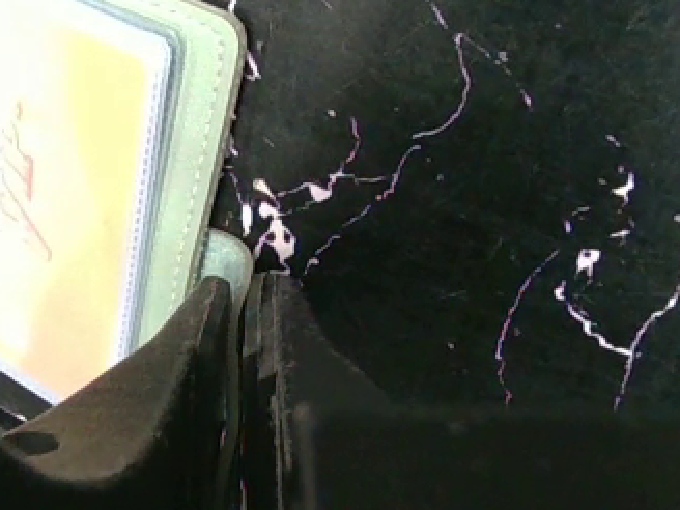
d(pixel (x=426, y=285), pixel (x=160, y=432)) (cm) = 7.3
less depth (pixel (x=426, y=285) vs pixel (x=173, y=355)) = pixel (x=173, y=355)
depth to pixel (x=585, y=164) (cm) = 12.0
pixel (x=160, y=432) camera distance (cm) = 7.6
pixel (x=5, y=334) depth value (cm) = 17.5
